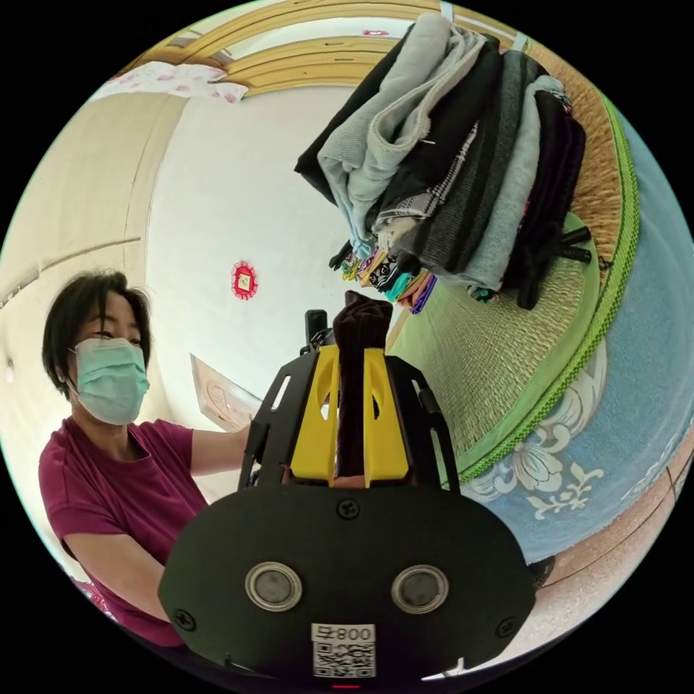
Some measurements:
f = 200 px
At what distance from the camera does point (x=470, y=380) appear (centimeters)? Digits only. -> 29.4
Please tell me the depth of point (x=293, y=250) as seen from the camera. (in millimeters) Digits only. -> 1264
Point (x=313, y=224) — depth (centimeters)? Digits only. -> 115.6
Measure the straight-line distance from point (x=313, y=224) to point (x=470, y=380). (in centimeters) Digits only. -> 129.9
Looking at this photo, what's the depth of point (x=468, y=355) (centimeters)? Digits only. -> 33.1
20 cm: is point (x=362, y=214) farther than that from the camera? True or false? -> True
